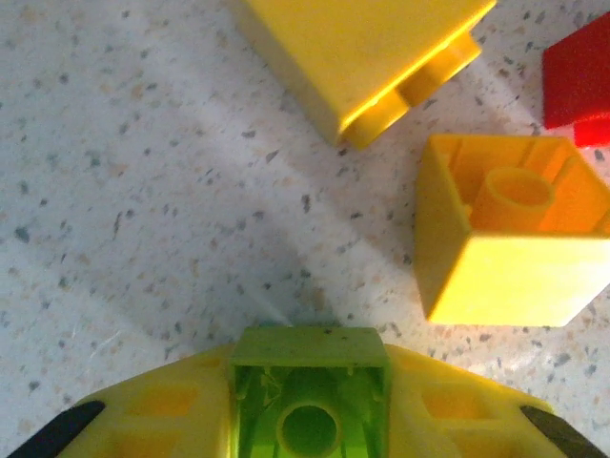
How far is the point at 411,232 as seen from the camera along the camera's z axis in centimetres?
9.3

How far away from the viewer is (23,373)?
0.097 metres

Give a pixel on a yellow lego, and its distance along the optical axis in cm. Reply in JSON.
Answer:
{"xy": [505, 239], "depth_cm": 6.3}

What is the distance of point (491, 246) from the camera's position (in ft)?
0.208

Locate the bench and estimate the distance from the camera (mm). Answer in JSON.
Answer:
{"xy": [144, 191], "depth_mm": 93}

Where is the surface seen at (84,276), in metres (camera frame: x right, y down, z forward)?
(-0.057, 0.012, 0.095)

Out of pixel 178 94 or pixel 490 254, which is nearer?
pixel 490 254

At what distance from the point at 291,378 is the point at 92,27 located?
9.5cm

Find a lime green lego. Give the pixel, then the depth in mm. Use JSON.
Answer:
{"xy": [310, 383], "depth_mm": 77}

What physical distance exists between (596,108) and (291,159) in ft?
0.213

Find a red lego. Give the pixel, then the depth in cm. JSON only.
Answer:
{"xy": [581, 77], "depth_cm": 7.7}

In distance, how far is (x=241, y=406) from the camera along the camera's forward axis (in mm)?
77

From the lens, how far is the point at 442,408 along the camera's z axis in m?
0.070

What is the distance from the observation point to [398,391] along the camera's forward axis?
0.070 meters

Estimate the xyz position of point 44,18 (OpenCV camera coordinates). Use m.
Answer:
(-0.064, -0.051, 0.090)

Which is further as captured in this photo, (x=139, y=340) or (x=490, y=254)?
(x=139, y=340)

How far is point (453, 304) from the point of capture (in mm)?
74

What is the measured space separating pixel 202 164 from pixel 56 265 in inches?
1.82

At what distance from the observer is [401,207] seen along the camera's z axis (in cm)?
9.2

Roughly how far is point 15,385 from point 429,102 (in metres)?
0.129
